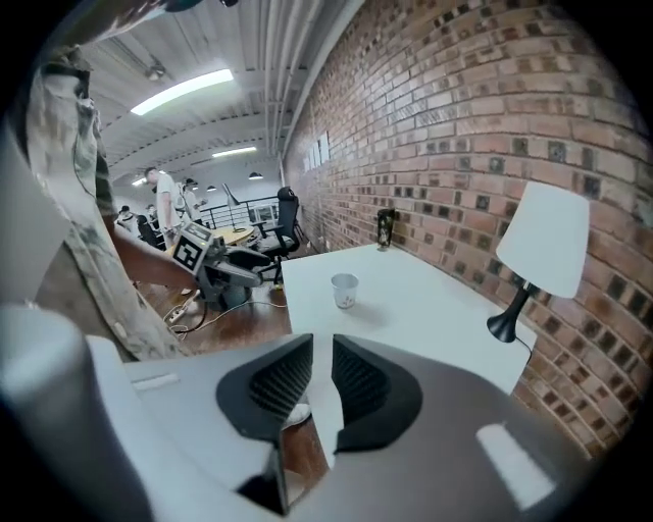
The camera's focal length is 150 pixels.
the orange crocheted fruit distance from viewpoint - No orange crocheted fruit in this image.
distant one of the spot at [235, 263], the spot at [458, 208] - The spot at [458, 208].
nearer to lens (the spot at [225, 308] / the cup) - The cup.
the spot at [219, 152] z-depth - 329.0 cm.
